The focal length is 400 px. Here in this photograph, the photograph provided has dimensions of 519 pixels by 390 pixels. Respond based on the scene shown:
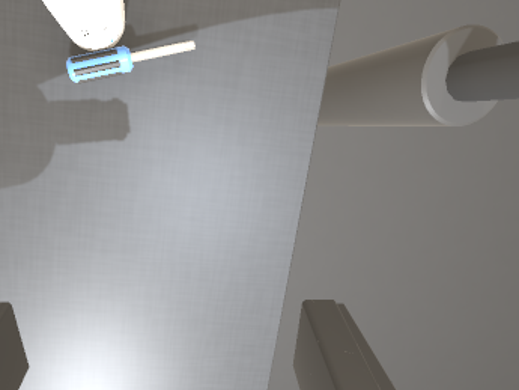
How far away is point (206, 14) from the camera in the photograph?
369 millimetres

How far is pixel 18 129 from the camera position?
33.4cm

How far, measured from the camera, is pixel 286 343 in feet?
4.53

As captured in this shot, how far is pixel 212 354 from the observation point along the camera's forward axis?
16.78 inches

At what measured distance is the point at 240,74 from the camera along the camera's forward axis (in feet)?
1.27

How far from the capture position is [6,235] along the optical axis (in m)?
0.34

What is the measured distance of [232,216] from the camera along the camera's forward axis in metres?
0.41

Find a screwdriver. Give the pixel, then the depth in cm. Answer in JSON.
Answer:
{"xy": [115, 60], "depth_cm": 33.2}

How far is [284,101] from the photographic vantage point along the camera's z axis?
0.40 m
